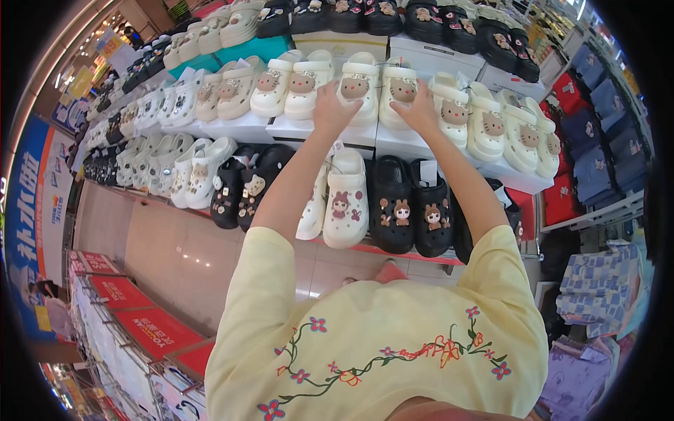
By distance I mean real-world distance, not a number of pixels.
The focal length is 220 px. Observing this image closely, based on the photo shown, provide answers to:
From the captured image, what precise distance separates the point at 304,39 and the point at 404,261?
4.227ft

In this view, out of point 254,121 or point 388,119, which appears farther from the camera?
point 254,121

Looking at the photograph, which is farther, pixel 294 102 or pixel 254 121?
pixel 254 121

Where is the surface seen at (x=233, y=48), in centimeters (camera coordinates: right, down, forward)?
(-33.5, -55.6, 53.6)

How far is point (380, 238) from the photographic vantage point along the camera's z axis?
1.603 ft

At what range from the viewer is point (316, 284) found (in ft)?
4.367

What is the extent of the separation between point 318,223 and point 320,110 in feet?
0.824

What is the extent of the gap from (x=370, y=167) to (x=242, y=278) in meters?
0.481

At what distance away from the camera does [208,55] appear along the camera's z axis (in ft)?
1.859

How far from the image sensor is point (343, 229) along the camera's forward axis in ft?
1.568

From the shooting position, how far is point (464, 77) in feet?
1.360

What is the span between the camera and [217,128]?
0.606 meters

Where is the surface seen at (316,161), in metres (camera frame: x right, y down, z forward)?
(-0.022, -0.077, 0.348)

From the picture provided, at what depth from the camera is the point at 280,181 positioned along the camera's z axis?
1.015 ft

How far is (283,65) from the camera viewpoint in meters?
0.474

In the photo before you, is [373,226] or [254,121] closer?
[373,226]

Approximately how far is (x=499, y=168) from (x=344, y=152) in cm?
42.5

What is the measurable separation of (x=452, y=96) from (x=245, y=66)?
0.578m

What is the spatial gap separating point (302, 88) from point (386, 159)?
0.270 metres

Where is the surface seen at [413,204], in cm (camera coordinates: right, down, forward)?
(18.5, -0.9, 45.6)

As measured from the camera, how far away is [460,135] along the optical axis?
403 mm
